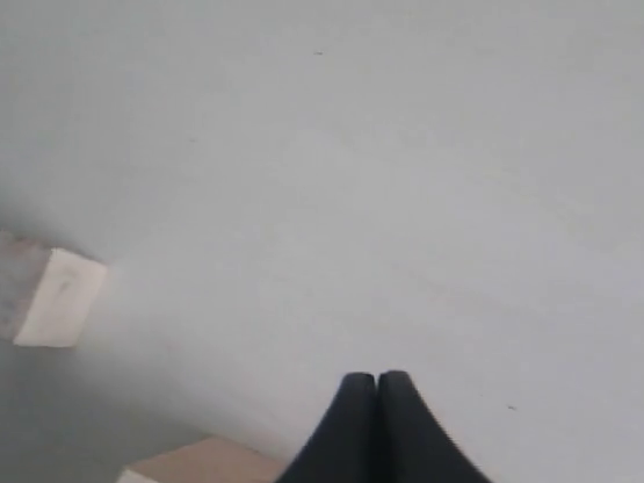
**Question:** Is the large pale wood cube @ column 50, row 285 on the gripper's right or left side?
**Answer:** With the gripper as reference, the large pale wood cube @ column 50, row 285 sits to the left.

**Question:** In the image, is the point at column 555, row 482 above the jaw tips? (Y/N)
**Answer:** N.

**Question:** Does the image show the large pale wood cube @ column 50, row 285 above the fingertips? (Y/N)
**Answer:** Y.

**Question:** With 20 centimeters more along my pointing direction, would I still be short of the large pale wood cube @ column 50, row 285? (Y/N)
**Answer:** N

